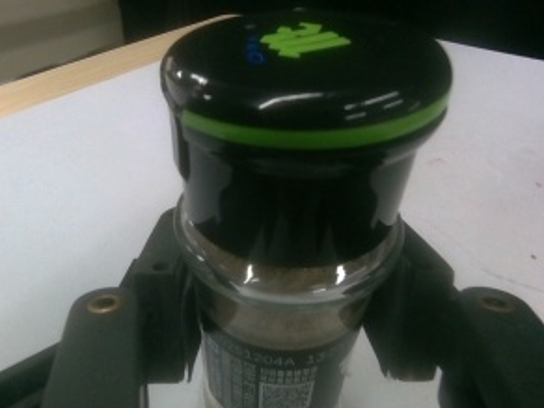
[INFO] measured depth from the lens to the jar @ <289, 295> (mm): 56
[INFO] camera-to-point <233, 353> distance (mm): 71
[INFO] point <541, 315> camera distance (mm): 164
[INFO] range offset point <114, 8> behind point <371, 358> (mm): 1268
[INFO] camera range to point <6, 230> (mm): 176
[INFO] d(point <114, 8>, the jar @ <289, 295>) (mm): 1634
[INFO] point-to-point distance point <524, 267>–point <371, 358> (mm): 88
